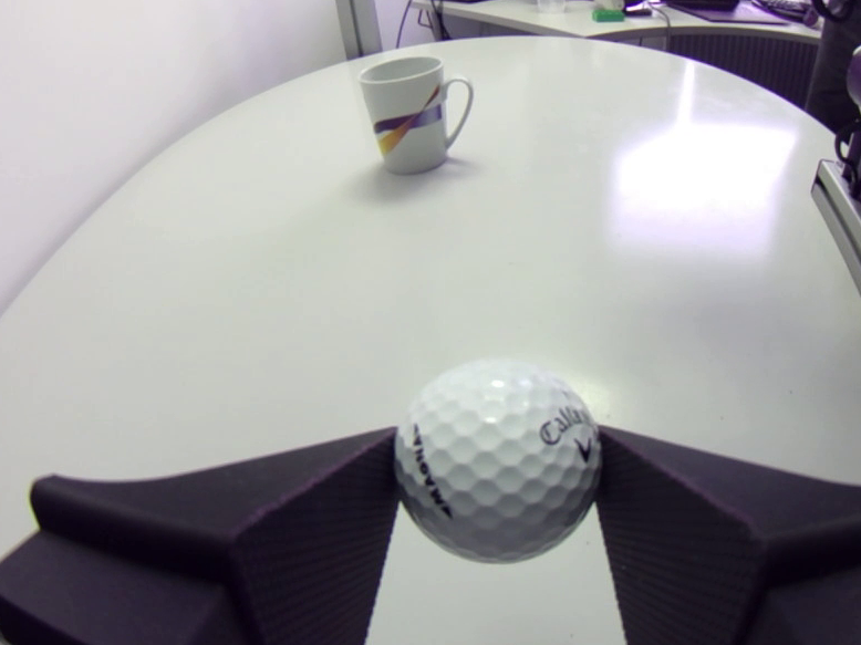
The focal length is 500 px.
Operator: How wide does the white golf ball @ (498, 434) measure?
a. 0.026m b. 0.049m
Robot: b
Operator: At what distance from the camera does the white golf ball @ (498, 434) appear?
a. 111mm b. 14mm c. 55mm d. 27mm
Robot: a
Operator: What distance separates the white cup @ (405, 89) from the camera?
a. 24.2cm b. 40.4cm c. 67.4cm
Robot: b
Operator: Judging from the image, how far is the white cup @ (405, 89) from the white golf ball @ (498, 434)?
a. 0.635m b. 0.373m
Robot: b
